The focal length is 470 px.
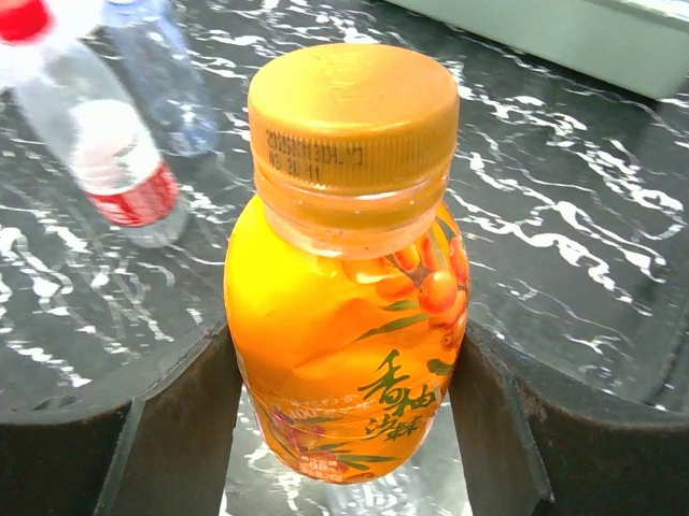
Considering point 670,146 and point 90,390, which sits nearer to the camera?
point 90,390

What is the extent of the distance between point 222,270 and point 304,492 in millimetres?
199

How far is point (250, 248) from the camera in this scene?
0.10 meters

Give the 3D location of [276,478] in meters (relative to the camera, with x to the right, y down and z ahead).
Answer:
(-0.050, 0.161, 0.337)

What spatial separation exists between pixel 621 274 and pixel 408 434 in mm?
369

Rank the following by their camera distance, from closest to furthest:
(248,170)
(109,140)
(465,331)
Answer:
(465,331) < (109,140) < (248,170)

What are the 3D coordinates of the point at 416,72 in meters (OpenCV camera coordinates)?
(0.014, -0.035, 0.087)

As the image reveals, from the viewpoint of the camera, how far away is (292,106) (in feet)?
0.26

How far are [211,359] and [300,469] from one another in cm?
5.4

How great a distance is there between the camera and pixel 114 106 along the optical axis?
313 mm

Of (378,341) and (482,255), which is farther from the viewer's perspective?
(482,255)

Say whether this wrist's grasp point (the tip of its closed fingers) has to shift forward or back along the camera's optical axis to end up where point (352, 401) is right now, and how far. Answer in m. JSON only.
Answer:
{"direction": "back", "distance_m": 0.040}

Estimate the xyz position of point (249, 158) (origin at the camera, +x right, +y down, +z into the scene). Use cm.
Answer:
(-9.9, -10.3, 48.6)

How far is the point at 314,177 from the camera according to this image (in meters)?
0.08

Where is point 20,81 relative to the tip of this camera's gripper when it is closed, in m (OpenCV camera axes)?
(-0.190, -0.123, 0.125)

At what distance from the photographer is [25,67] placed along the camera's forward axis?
0.27 metres

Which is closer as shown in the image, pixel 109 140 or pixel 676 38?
pixel 109 140

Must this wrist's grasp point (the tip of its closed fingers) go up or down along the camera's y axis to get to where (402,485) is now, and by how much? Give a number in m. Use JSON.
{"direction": "down", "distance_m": 0.146}

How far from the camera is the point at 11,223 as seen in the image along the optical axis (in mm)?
450

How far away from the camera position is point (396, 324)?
100 millimetres

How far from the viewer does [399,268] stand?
0.09 m

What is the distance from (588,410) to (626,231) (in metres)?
0.43

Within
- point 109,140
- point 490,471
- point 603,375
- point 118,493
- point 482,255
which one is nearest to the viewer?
point 118,493

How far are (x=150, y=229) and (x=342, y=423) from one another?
33.6 cm

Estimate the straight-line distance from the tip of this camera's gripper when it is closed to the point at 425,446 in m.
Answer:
0.24

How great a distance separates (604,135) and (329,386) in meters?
0.51

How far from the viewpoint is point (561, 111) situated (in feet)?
1.68
